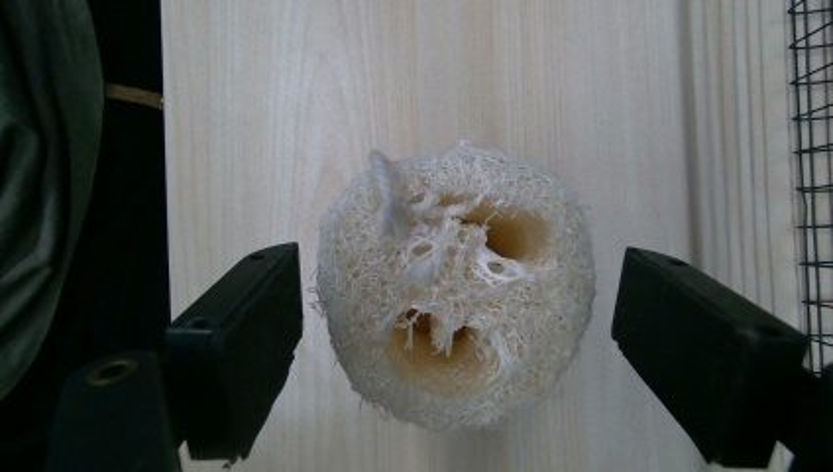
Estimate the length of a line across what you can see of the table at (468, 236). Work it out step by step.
True span ≈ 24.3 cm
Edge pixels: (169, 236), (792, 236)
Apparent span = 792 - 169 = 623 px
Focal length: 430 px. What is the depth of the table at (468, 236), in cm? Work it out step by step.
Distance = focal length * true span / apparent span = 430 * 24.3 / 623 = 16.8 cm
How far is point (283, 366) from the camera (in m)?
0.088
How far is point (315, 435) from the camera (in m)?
0.170
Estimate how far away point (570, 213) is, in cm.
8.9
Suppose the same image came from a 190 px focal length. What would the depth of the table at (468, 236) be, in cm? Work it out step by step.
Distance = focal length * true span / apparent span = 190 * 24.3 / 623 = 7.4 cm
